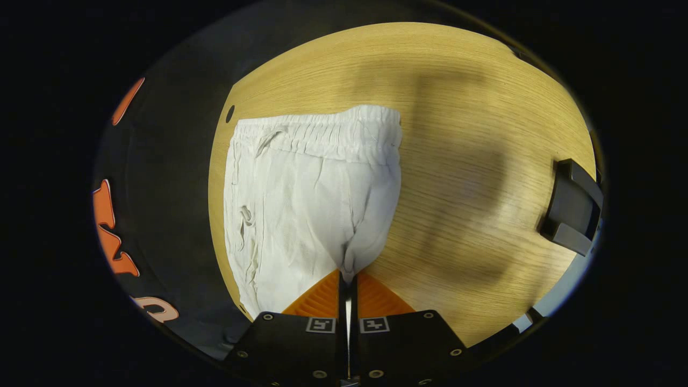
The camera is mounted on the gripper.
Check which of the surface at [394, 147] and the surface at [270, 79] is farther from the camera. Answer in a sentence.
Of the surface at [394, 147] and the surface at [270, 79], the more remote from the camera is the surface at [270, 79].
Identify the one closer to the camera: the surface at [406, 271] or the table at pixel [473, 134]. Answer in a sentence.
Between the surface at [406, 271] and the table at pixel [473, 134], the one closer to the camera is the table at pixel [473, 134].
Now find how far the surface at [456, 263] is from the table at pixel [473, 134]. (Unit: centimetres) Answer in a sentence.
A string stretched from the table at pixel [473, 134] to the surface at [456, 263] would measure 11 cm.
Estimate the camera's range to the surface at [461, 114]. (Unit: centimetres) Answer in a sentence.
The distance from the camera to the surface at [461, 114] is 9 cm.
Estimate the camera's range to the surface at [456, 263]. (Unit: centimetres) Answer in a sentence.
The camera's distance to the surface at [456, 263] comes out to 10 cm.
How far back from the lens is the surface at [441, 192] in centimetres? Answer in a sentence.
From the viewpoint of this photo, the surface at [441, 192] is 11 cm away.
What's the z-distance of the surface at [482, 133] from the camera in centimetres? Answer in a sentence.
Relative to the camera, the surface at [482, 133] sits at a depth of 8 cm.
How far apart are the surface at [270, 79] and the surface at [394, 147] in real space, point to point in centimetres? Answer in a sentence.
As the crow flies, the surface at [270, 79] to the surface at [394, 147] is 32 cm.
